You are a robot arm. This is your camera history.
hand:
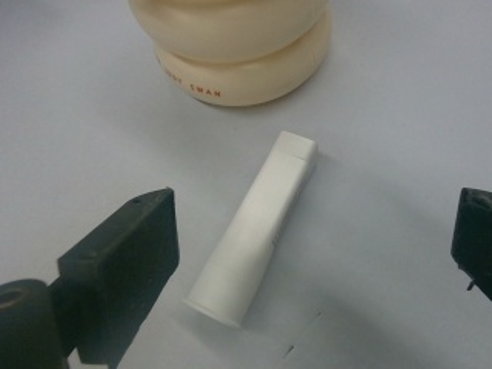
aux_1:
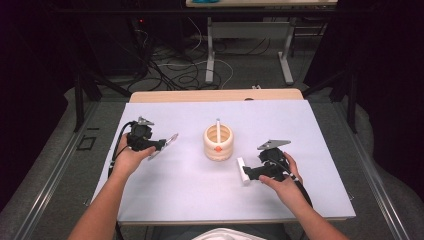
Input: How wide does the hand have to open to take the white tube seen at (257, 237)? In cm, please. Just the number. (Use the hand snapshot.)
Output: 2.1
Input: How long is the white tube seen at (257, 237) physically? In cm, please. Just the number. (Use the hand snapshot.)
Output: 8.6
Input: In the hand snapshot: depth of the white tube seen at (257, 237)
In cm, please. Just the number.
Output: 13.6
